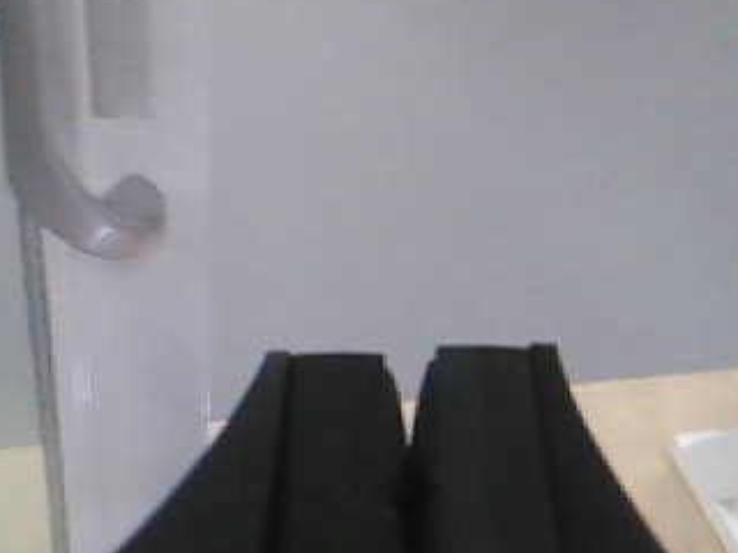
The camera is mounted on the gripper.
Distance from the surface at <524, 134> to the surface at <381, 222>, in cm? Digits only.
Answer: 40.2
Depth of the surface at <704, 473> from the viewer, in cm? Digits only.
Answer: 139.2
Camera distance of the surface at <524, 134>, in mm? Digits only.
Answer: 2088
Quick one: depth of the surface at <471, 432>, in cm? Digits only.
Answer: 10.1
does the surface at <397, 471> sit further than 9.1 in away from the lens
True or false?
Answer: False
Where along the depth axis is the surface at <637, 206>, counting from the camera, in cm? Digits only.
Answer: 193.0
